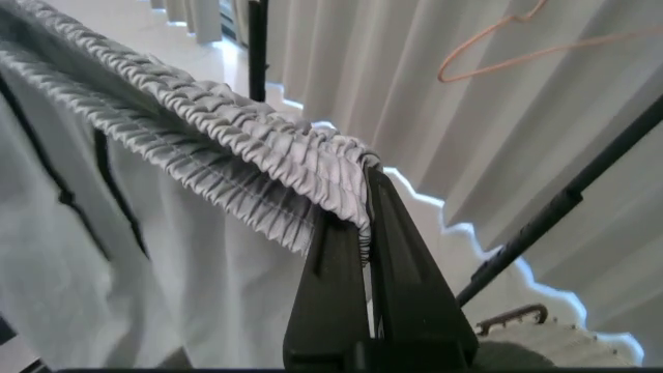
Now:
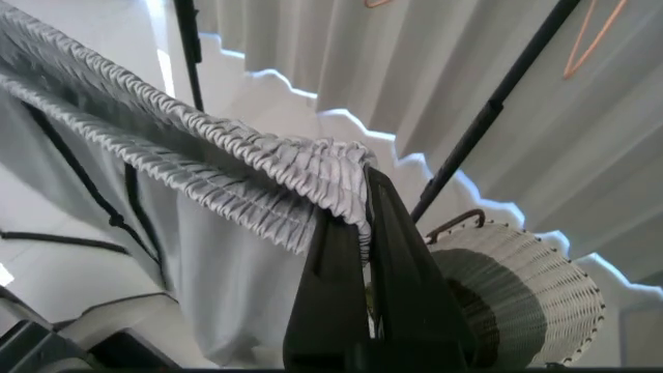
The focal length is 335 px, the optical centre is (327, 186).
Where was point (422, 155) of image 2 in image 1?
[471, 225]
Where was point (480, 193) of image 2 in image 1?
[535, 275]
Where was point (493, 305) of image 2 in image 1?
out of view
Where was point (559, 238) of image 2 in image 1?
[631, 344]
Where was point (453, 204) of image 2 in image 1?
[503, 284]
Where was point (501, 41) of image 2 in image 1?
[573, 120]
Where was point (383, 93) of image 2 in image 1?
[437, 157]
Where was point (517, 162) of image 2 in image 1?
[582, 248]
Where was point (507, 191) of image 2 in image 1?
[567, 278]
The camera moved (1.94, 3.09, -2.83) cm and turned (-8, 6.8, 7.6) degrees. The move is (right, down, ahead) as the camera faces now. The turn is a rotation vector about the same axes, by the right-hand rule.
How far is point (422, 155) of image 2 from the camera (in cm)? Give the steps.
Same point in image 1: (471, 225)
Lens distortion: small
Without the rotation = (471, 225) rotated by (8, -6.8, -7.6) degrees = (426, 162)
Disparity in y = 162 - 155 = 7 px, too small to triangulate
Depth by eye ≈ 141.8 cm
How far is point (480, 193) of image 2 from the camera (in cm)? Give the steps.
Same point in image 1: (535, 275)
Lens distortion: small
Without the rotation = (535, 275) rotated by (8, -6.8, -7.6) degrees = (486, 199)
Disparity in x = 486 - 480 = 6 px, too small to triangulate
Depth by eye ≈ 137.1 cm
